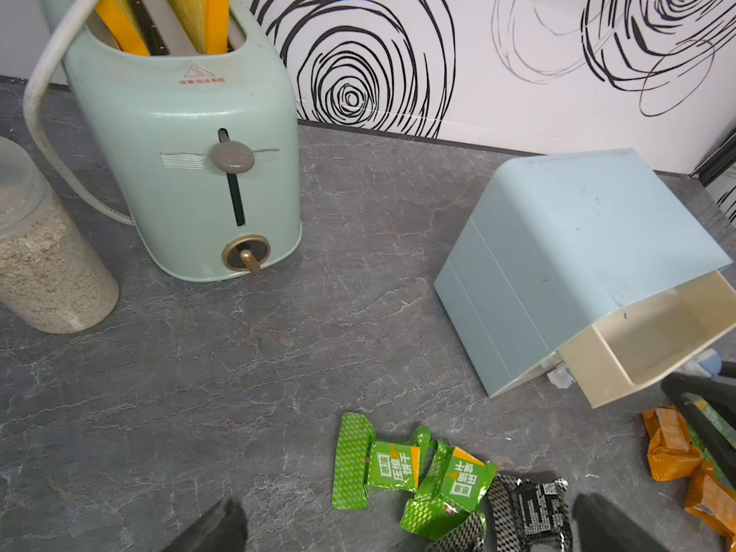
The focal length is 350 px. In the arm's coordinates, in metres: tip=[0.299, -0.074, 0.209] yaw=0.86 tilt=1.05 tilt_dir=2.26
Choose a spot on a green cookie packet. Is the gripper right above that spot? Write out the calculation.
Green cookie packet: at (373, 462)
Where the gripper would land: (334, 532)
Error right in the image ≈ 0.024 m
Error up in the image ≈ 0.044 m
Image right, in the arm's axes = (cos(yaw), sin(yaw)) = (cos(0.86), sin(0.86)) = (0.652, 0.758)
Image up, in the arm's axes = (-sin(yaw), cos(yaw)) = (-0.758, 0.652)
Move = error right × image right + error up × image up = 0.024 × (0.652, 0.758) + 0.044 × (-0.758, 0.652) = (-0.018, 0.047) m
Goal = tip + move = (0.299, -0.074) + (-0.018, 0.047) = (0.281, -0.027) m
Length of the move = √((-0.018)² + 0.047²) = 0.050 m
Lined up (within 0.02 m)? 0.050 ≥ 0.02, so no
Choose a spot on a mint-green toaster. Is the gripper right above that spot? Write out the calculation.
Mint-green toaster: at (211, 197)
Where the gripper would land: (334, 532)
Error right in the image ≈ -0.117 m
Error up in the image ≈ 0.187 m
Image right, in the arm's axes = (cos(yaw), sin(yaw)) = (cos(0.86), sin(0.86)) = (0.652, 0.758)
Image up, in the arm's axes = (-sin(yaw), cos(yaw)) = (-0.758, 0.652)
Move = error right × image right + error up × image up = -0.117 × (0.652, 0.758) + 0.187 × (-0.758, 0.652) = (-0.218, 0.033) m
Goal = tip + move = (0.299, -0.074) + (-0.218, 0.033) = (0.081, -0.041) m
Length of the move = √((-0.218)² + 0.033²) = 0.220 m
Lined up (within 0.02 m)? 0.220 ≥ 0.02, so no
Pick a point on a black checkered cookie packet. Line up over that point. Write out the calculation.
Black checkered cookie packet: at (528, 505)
Where the gripper would land: (334, 532)
Error right in the image ≈ 0.158 m
Error up in the image ≈ 0.019 m
Image right, in the arm's axes = (cos(yaw), sin(yaw)) = (cos(0.86), sin(0.86)) = (0.652, 0.758)
Image up, in the arm's axes = (-sin(yaw), cos(yaw)) = (-0.758, 0.652)
Move = error right × image right + error up × image up = 0.158 × (0.652, 0.758) + 0.019 × (-0.758, 0.652) = (0.089, 0.132) m
Goal = tip + move = (0.299, -0.074) + (0.089, 0.132) = (0.388, 0.058) m
Length of the move = √(0.089² + 0.132²) = 0.159 m
Lined up to begin with (within 0.02 m)? 0.159 ≥ 0.02, so no
